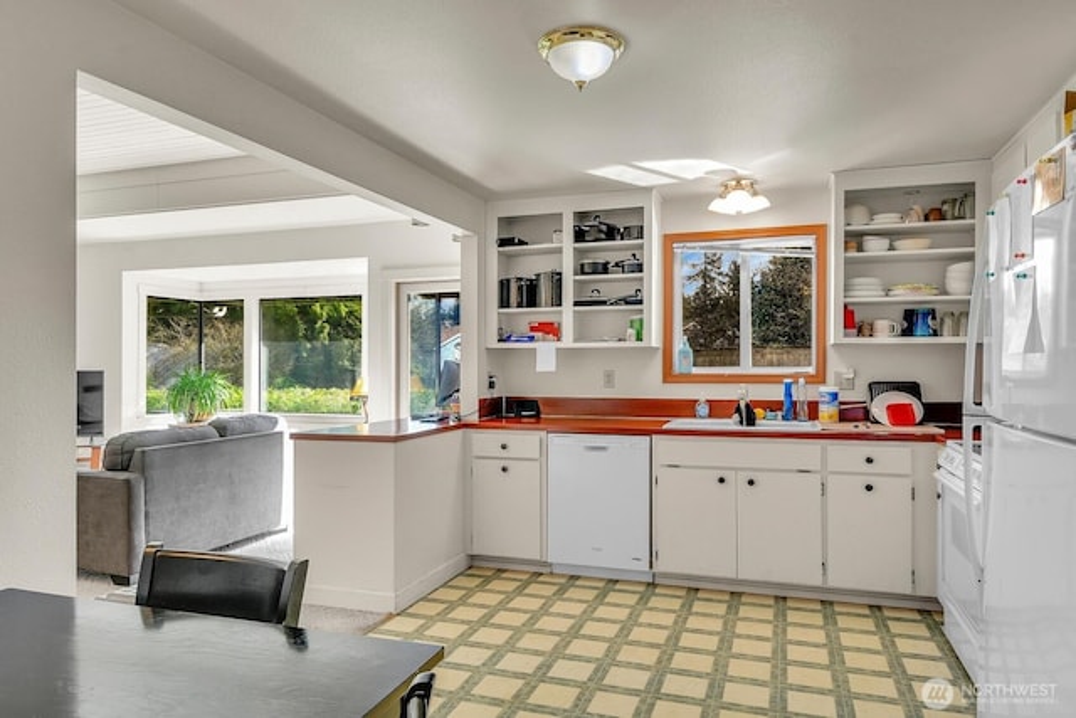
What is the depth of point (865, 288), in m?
4.188
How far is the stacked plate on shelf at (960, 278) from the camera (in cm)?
404.3
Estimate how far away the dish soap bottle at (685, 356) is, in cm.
474.4
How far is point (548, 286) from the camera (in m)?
4.762
